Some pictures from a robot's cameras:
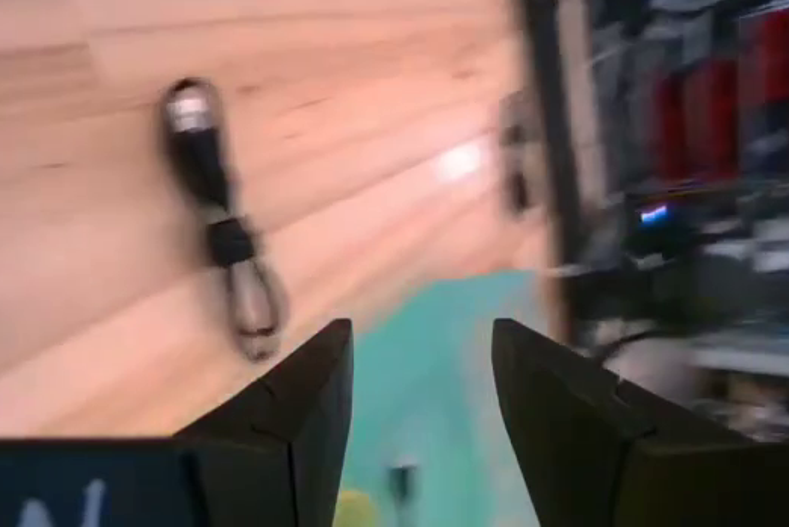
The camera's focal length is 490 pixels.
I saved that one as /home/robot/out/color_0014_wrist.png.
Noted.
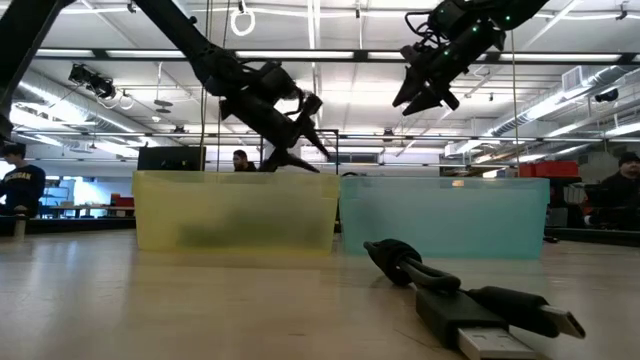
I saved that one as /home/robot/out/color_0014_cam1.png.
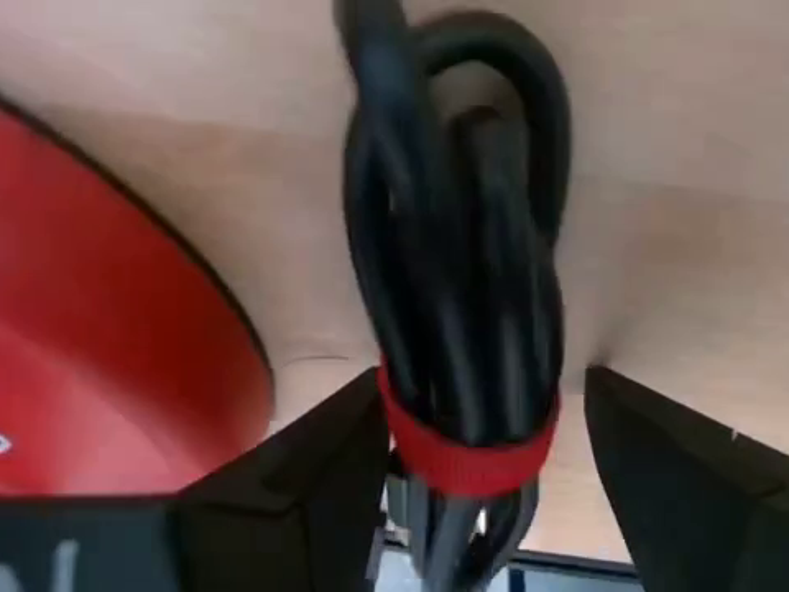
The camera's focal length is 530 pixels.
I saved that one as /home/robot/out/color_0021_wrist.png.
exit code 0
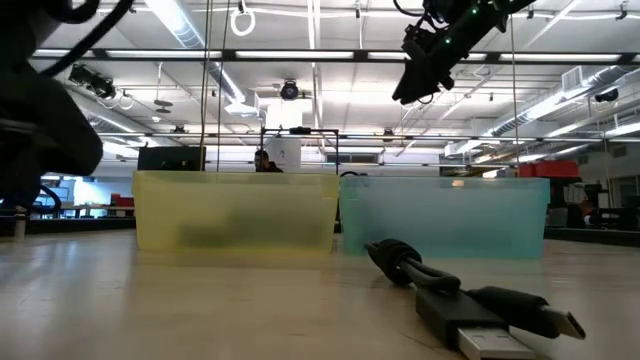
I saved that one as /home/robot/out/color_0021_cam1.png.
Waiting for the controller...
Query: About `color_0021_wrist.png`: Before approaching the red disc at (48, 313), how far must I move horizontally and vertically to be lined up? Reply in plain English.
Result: The gripper is lined up with the red disc at (48, 313) once it moves 7.2 centimetres to the left and 2.5 centimetres up.
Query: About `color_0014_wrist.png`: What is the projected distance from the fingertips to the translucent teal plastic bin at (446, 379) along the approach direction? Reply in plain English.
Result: The along-axis distance from the fingertips to the translucent teal plastic bin at (446, 379) works out to 21.0 centimetres.
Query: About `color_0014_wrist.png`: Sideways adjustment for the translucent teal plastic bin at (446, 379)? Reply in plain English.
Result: The left/right gap between the gripper fingers and the translucent teal plastic bin at (446, 379) measures 3.6 centimetres to the right.
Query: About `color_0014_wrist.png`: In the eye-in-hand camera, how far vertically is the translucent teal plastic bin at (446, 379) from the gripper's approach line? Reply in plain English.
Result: On the wrist cam picture, the translucent teal plastic bin at (446, 379) is away from where the fingers aim, vertically, by 14.9 centimetres down.
